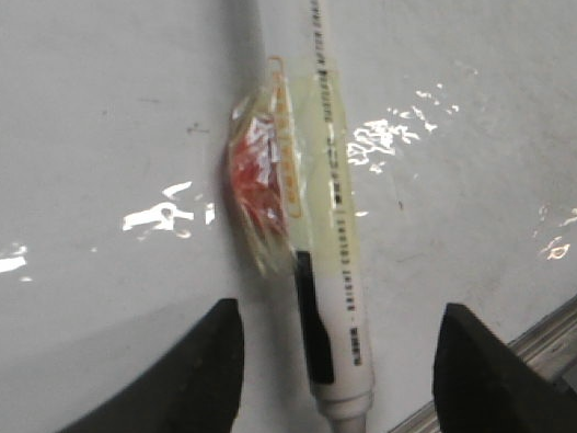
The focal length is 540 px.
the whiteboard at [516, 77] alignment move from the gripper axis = 2.6 inches to the right, then 1.6 inches up.
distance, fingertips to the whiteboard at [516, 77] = 5.0 inches.
